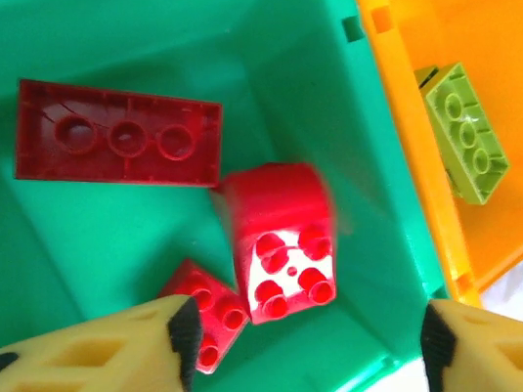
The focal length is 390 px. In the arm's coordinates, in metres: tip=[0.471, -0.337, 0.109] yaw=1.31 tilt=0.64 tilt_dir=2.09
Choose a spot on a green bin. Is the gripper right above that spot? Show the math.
Green bin: at (370, 134)
Going straight down, the gripper lands at: (249, 273)
Gap right in the picture: about 0.024 m
Gap up in the picture: about 0.047 m
Picture right, in the arm's axes = (cos(yaw), sin(yaw)) = (cos(1.31), sin(1.31)) = (0.258, 0.966)
Picture up, in the arm's axes = (-sin(yaw), cos(yaw)) = (-0.966, 0.258)
Move = gap right * picture right + gap up * picture up = 0.024 * (0.258, 0.966) + 0.047 * (-0.966, 0.258) = (-0.039, 0.035) m
New position = tip + move = (0.471, -0.337) + (-0.039, 0.035) = (0.432, -0.302) m
Distance to move = sqrt((-0.039)^2 + 0.035^2) = 0.052 m
Lined up (within 0.02 m)? 0.052 >= 0.02, so no
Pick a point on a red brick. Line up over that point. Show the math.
Red brick: at (283, 241)
Going straight down, the gripper lands at: (249, 273)
Gap right in the picture: about 0.012 m
Gap up in the picture: about 0.010 m
Picture right, in the arm's axes = (cos(yaw), sin(yaw)) = (cos(1.31), sin(1.31)) = (0.258, 0.966)
Picture up, in the arm's axes = (-sin(yaw), cos(yaw)) = (-0.966, 0.258)
Move = gap right * picture right + gap up * picture up = 0.012 * (0.258, 0.966) + 0.010 * (-0.966, 0.258) = (-0.007, 0.014) m
New position = tip + move = (0.471, -0.337) + (-0.007, 0.014) = (0.464, -0.323) m
Distance to move = sqrt((-0.007)^2 + 0.014^2) = 0.016 m
Lined up before moving (within 0.02 m)? 0.016 < 0.02, so yes
